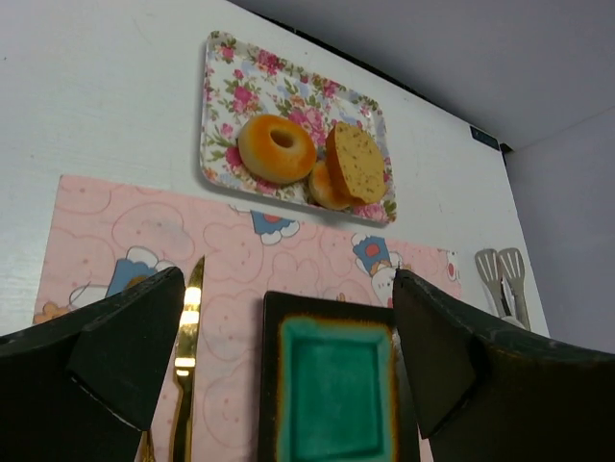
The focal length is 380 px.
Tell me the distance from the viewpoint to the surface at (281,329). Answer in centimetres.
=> 39
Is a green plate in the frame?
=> yep
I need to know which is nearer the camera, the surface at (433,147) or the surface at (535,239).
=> surface at (433,147)
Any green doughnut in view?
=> nope
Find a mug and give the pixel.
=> mug not found
